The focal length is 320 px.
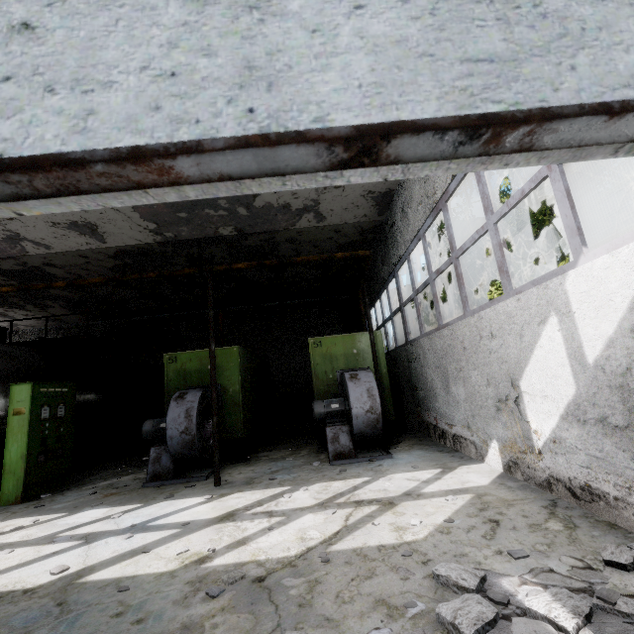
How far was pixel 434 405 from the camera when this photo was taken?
7934 mm

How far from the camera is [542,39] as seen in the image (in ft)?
2.30

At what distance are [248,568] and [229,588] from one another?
328mm

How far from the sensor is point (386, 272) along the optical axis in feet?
36.7

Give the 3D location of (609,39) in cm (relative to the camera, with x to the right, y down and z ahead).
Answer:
(65, -62, 70)

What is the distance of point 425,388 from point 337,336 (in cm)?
273

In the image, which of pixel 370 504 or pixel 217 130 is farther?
pixel 370 504

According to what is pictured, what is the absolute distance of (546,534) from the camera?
10.4 feet

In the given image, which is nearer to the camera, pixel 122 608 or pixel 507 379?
pixel 122 608

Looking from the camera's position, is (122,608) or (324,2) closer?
(324,2)

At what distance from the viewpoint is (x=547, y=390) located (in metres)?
3.97

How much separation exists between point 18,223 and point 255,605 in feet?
36.0

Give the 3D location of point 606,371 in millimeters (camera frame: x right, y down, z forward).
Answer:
(2865, 544, 3135)

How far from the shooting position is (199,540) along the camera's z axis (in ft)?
12.8

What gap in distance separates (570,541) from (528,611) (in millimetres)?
1279

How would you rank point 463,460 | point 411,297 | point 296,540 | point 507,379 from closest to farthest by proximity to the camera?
point 296,540 → point 507,379 → point 463,460 → point 411,297

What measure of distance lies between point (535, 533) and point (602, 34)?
408 centimetres

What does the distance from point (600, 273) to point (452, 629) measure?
326 cm

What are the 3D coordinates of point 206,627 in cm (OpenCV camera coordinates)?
(-84, 235, 240)

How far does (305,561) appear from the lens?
3.16 m

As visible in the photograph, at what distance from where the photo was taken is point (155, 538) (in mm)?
4098

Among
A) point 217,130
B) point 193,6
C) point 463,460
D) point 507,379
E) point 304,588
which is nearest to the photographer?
point 217,130

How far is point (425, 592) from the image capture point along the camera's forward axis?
99.0 inches
